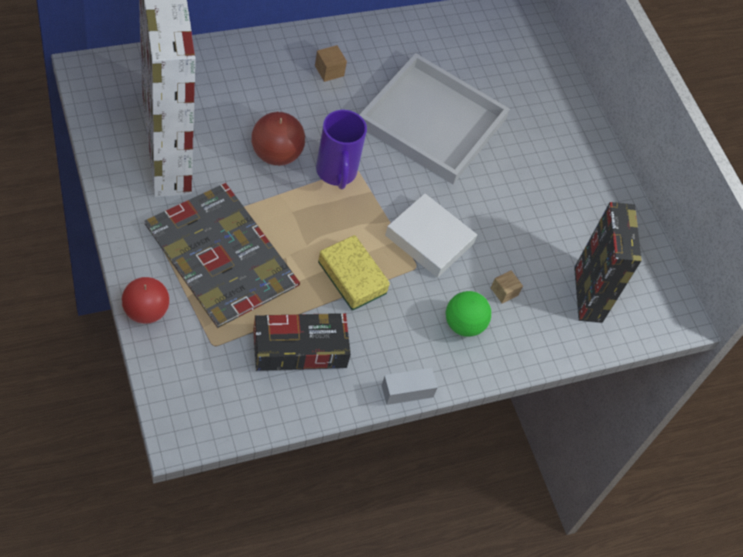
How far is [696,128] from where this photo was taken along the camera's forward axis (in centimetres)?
175.5

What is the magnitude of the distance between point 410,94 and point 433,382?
0.544m

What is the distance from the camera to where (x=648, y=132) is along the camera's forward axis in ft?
6.192

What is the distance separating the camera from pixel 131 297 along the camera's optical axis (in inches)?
64.34

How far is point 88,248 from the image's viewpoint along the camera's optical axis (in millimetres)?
2405

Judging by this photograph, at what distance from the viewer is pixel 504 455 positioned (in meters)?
2.586

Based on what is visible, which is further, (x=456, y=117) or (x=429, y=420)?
(x=429, y=420)

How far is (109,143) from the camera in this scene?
1.831 meters

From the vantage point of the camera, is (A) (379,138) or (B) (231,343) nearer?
(B) (231,343)

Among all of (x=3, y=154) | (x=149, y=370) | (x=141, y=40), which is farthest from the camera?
(x=3, y=154)

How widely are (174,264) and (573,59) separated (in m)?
0.804

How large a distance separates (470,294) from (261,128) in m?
0.409

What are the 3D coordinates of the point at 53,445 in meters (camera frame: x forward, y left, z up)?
(2.450, 0.653, -0.345)

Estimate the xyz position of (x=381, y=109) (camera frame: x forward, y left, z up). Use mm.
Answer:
(1941, -17, 275)

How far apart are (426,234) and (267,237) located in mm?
238

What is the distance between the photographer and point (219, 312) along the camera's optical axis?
1.690 metres

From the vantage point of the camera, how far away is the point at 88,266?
2.460 meters
